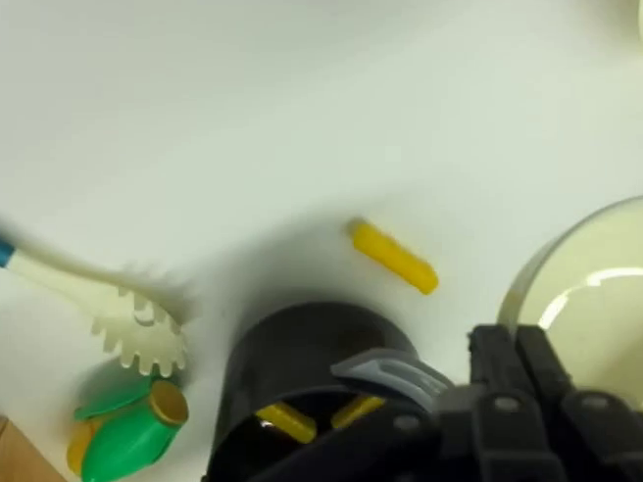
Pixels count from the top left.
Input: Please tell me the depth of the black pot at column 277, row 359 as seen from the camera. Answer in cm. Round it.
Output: The camera is 33 cm from the black pot at column 277, row 359.
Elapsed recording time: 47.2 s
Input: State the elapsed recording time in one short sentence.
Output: The elapsed recording time is 47.2 s.
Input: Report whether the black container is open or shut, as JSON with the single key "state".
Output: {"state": "open"}
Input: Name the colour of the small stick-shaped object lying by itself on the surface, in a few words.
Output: Yellow
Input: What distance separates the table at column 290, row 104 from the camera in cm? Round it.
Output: The depth is 33 cm.
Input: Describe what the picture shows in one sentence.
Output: A black gripper reaches over a white surface with a black container holding yellow pieces, another yellow piece lying loose, a cream-coloured pasta server, a shiny green object with a gold-coloured end, and a pale round dish at the right.
